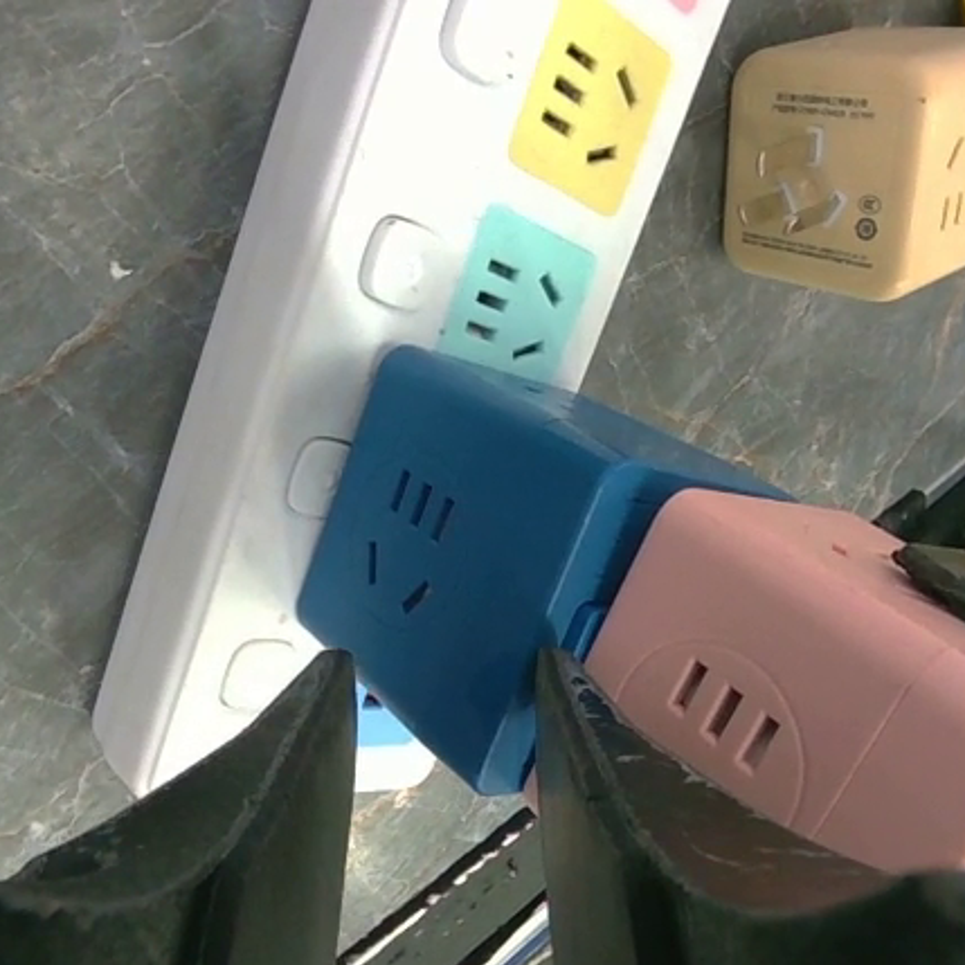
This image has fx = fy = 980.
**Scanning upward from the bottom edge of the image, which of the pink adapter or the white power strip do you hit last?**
the white power strip

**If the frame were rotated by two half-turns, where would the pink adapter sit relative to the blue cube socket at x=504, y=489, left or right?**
right

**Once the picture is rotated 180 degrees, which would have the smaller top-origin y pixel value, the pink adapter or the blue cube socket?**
the pink adapter

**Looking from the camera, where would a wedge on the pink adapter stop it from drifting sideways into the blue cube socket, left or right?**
left

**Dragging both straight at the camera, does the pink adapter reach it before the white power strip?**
yes

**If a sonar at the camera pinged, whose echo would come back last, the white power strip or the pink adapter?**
the white power strip

